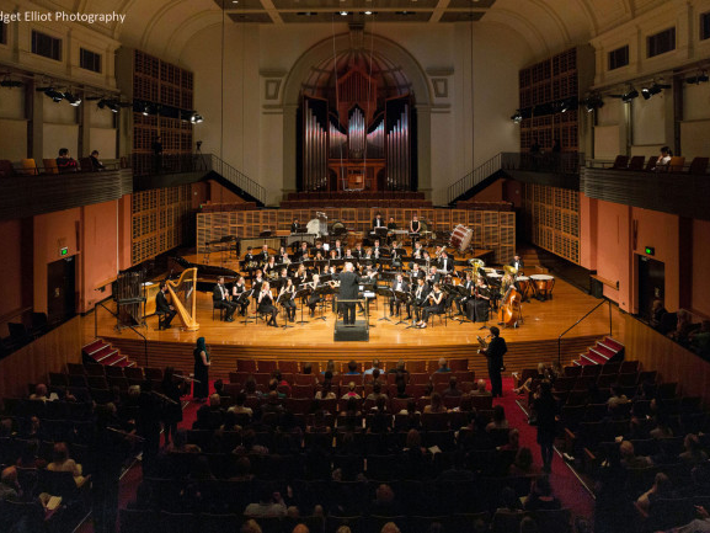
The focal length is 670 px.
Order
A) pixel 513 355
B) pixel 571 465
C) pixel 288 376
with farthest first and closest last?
pixel 513 355 → pixel 288 376 → pixel 571 465

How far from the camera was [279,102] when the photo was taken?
2328 centimetres

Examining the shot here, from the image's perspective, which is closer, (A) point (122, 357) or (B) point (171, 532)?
(B) point (171, 532)

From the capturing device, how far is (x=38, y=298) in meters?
13.3

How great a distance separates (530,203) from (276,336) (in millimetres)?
12150

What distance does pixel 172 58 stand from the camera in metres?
21.4

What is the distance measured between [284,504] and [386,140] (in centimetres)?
1929

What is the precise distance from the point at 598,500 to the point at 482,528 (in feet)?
5.28

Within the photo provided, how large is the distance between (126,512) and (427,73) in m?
20.4

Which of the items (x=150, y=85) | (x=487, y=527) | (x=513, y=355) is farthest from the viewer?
(x=150, y=85)

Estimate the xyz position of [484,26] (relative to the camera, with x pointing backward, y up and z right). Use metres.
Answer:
(-23.08, 8.24, 4.44)

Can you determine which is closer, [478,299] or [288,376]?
[288,376]

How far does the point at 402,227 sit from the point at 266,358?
10.4 meters

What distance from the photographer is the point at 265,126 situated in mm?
23419

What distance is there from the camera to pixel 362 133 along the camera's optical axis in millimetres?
24125

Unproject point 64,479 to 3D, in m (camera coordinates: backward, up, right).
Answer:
(-6.22, -1.97, -2.69)

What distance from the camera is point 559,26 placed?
1940 centimetres

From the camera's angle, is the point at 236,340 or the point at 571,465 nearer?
the point at 571,465

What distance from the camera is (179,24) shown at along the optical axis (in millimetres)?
20464

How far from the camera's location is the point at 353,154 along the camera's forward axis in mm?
24312

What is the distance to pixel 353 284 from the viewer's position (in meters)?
12.3

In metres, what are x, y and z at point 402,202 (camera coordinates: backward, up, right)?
(-22.02, 2.10, 1.57)

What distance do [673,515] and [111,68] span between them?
53.0ft
